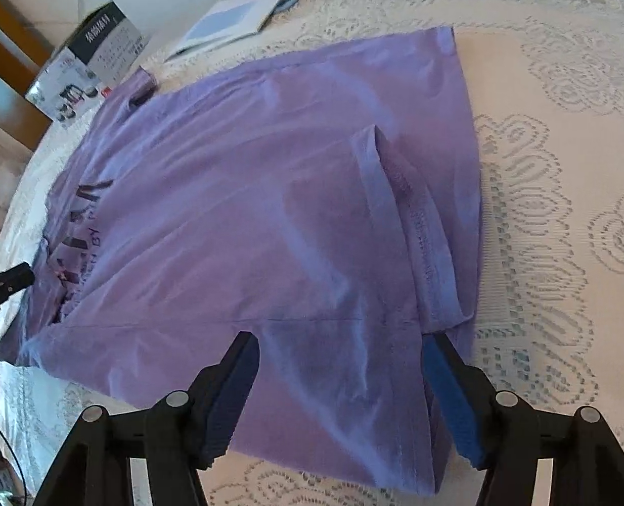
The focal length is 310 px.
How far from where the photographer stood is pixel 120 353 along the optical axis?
188 millimetres

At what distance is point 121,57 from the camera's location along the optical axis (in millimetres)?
401

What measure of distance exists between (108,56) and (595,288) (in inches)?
26.22

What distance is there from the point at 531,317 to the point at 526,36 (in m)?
0.23

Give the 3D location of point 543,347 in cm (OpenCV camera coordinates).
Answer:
(10.8, 4.5, 11.3)

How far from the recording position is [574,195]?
0.13m

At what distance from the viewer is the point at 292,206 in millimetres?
173

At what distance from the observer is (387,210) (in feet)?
0.51

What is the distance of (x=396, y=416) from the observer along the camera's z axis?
122mm

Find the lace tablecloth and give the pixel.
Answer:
[619, 226]

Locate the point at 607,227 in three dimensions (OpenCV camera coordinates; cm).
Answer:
(16.0, -1.4, 11.4)

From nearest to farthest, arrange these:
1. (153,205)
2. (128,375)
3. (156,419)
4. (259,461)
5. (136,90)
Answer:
(156,419) → (259,461) → (128,375) → (153,205) → (136,90)

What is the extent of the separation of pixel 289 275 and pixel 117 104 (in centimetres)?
39.0

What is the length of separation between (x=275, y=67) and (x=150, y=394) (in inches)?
10.69

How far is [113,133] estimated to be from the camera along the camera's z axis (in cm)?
31.9

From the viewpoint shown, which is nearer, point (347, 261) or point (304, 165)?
point (347, 261)

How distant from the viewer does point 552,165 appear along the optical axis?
5.36 inches

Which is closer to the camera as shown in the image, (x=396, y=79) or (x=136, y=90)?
(x=396, y=79)
